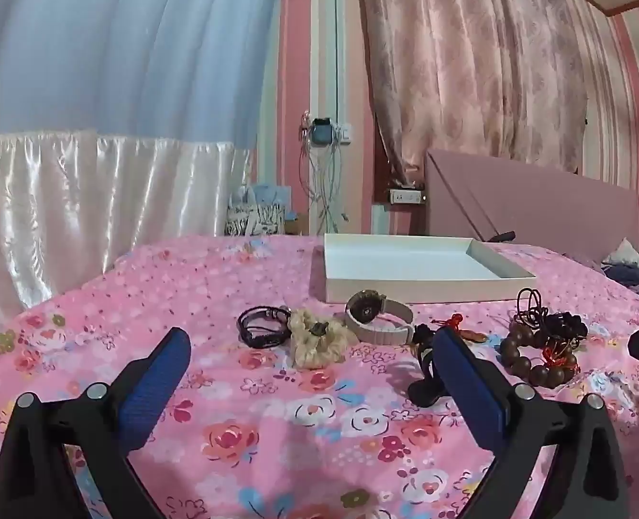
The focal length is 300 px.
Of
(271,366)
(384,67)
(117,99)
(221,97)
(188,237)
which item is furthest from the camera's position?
(384,67)

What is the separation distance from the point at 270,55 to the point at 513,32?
127.7 centimetres

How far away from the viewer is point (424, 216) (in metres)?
1.221

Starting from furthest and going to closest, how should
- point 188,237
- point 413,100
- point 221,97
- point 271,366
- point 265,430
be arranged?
point 413,100, point 221,97, point 188,237, point 271,366, point 265,430

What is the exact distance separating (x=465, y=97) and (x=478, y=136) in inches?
7.68

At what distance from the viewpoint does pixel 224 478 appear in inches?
5.42

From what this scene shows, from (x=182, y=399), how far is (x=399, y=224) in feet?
4.232

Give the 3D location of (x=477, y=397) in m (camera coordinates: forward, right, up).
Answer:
(0.073, 0.048, -0.042)

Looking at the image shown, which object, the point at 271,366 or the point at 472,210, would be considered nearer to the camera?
the point at 271,366

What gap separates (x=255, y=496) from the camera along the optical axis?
0.423 ft

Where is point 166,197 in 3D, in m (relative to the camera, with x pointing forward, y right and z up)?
(0.627, -0.363, 0.145)

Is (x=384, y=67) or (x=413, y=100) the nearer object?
(x=384, y=67)

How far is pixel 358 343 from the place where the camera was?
0.292 metres

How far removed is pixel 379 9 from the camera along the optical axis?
94.0 centimetres

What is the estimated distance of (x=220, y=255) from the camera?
48.4 cm

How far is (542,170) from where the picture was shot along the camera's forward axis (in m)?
1.213

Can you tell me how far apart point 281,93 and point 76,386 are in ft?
4.248

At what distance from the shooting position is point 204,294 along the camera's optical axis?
357mm

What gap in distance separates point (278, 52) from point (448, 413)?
1400 mm

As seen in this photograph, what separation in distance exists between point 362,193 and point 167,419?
4.086 feet

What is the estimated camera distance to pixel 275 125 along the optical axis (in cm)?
120.5

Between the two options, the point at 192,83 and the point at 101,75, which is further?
the point at 192,83

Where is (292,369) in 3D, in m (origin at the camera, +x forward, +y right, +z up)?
(0.248, -0.023, -0.096)
